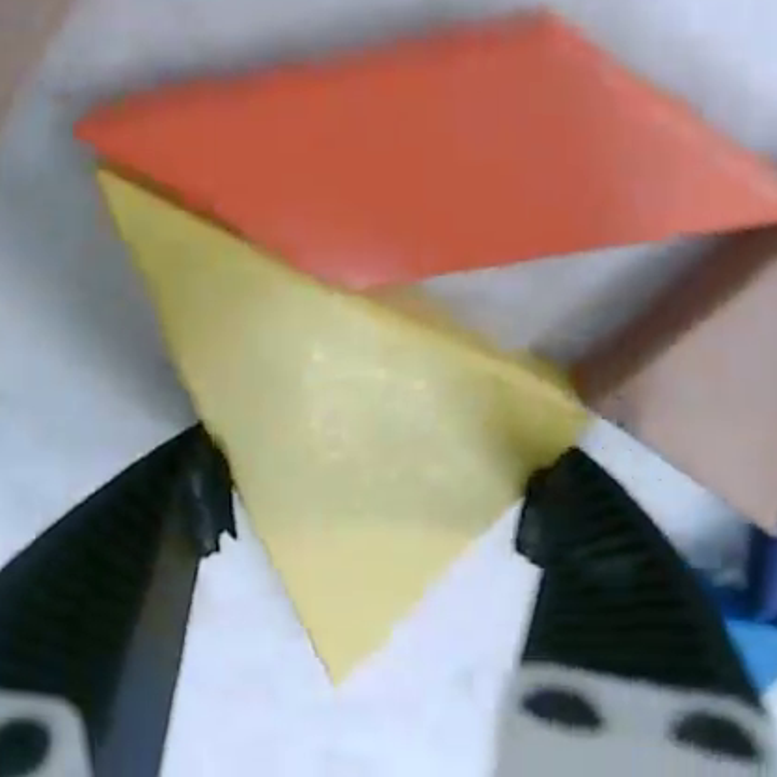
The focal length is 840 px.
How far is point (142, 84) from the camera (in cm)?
9.1
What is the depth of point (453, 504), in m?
0.118
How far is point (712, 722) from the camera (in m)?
0.074
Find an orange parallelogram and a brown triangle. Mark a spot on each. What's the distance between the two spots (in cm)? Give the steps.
Orange parallelogram: pixel (461, 144), depth ≈ 8.8 cm
Brown triangle: pixel (703, 375), depth ≈ 10.2 cm
Difference in the image plane ≈ 4.0 cm
Depth difference = 10.2 − 8.8 = 1.4 cm
Straight-line distance = √(difference in the image plane² + depth difference²) = √(4.0² + 1.4²) = 4.2 cm
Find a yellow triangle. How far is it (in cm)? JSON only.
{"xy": [349, 414], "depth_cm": 11.1}
